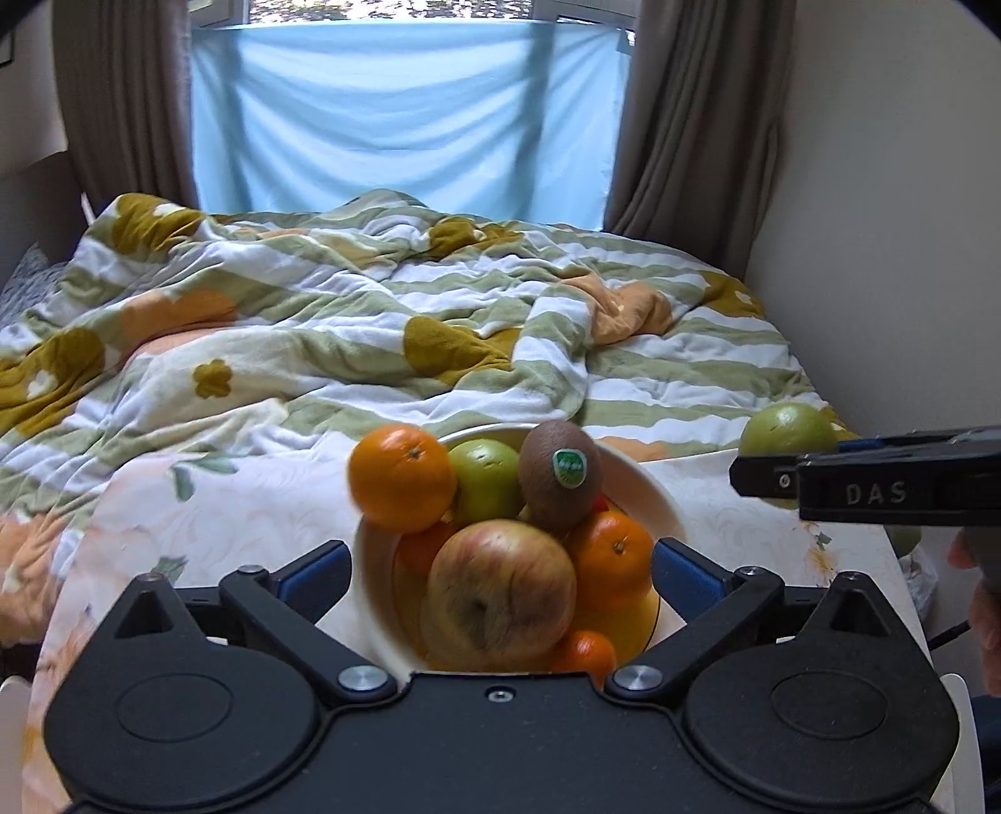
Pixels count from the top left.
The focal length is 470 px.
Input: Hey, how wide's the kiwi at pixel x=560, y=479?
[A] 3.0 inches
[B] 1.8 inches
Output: [B] 1.8 inches
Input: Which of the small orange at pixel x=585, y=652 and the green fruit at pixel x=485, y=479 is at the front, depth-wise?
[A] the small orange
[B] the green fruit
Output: [A] the small orange
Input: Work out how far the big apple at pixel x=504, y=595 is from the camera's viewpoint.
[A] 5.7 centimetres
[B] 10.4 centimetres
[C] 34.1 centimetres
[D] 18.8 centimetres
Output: [D] 18.8 centimetres
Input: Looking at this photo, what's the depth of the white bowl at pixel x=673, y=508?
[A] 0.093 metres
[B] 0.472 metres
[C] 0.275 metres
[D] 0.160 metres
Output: [C] 0.275 metres
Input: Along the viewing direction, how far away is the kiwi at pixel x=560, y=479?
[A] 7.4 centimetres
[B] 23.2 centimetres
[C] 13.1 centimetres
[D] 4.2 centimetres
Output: [B] 23.2 centimetres
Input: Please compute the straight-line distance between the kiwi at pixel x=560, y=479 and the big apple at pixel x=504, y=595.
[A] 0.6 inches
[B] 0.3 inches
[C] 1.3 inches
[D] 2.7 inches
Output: [D] 2.7 inches
